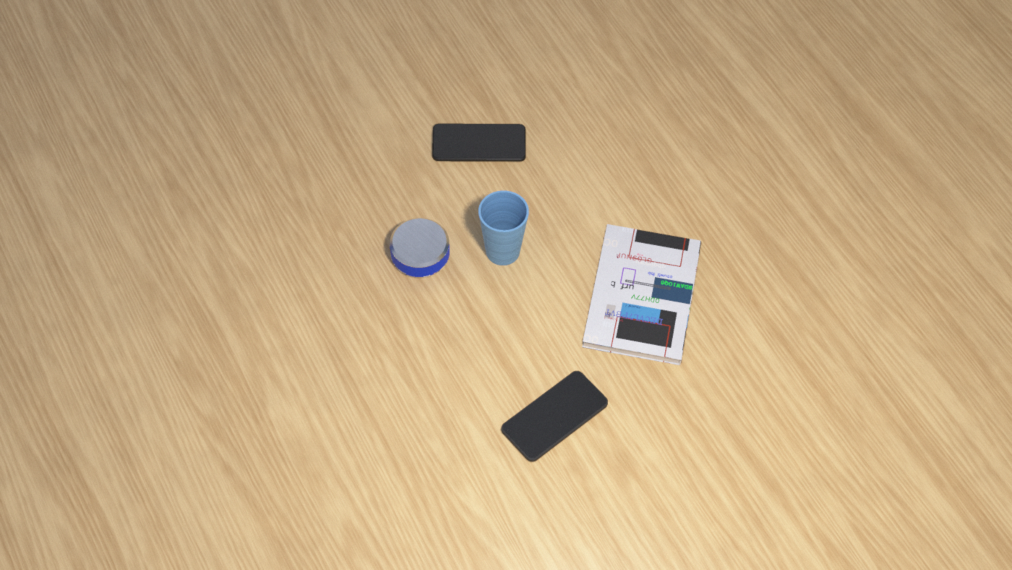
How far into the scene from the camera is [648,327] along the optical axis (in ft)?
7.138

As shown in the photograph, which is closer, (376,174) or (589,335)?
(589,335)

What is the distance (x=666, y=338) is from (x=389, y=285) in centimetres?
40.0

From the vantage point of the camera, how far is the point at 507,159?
2.338 metres

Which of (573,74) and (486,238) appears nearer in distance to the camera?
(486,238)

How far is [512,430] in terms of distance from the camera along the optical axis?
209.6 centimetres

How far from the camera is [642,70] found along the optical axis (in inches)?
96.15

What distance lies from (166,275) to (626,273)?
2.156 feet

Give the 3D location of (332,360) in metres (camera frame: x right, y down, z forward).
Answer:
(-0.241, 0.105, 2.159)

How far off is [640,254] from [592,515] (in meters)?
0.406

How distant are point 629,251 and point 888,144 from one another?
45.4cm

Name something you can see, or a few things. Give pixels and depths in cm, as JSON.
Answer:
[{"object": "phone", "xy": [554, 416], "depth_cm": 210.8}, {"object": "can", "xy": [419, 247], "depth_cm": 221.8}]

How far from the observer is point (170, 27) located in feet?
8.125

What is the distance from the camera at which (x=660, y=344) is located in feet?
7.090

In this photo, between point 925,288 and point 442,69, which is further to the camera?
point 442,69

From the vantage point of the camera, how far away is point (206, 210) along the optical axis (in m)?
2.290

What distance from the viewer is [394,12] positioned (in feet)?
8.200

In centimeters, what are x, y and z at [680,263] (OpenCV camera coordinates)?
(25.0, -3.1, 223.3)
